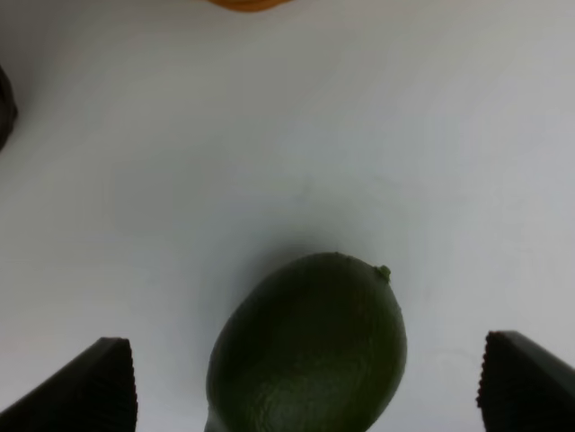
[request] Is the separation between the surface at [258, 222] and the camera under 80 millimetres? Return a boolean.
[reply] False
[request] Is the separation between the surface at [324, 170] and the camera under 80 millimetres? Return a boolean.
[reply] False
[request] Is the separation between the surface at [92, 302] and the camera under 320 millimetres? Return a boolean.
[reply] True
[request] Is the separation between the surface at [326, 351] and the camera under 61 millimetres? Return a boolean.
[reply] False
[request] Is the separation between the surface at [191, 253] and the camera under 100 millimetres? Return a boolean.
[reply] False
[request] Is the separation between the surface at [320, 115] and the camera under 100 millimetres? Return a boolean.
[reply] False
